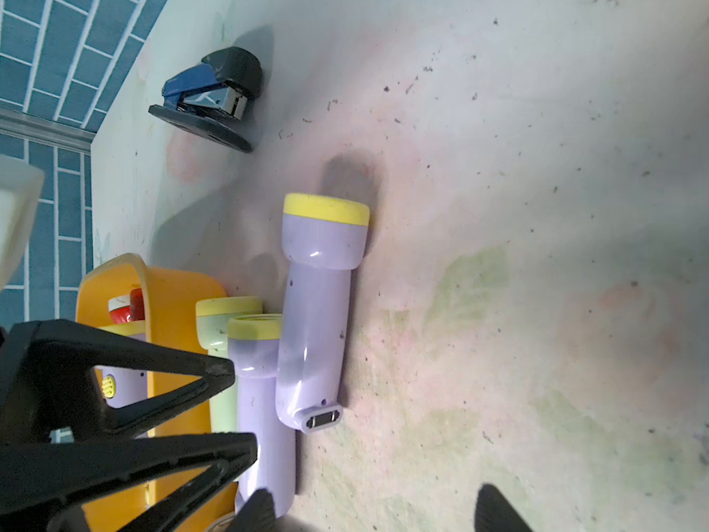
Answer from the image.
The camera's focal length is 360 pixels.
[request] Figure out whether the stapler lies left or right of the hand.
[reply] left
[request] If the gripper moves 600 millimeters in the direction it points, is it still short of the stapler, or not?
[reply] no
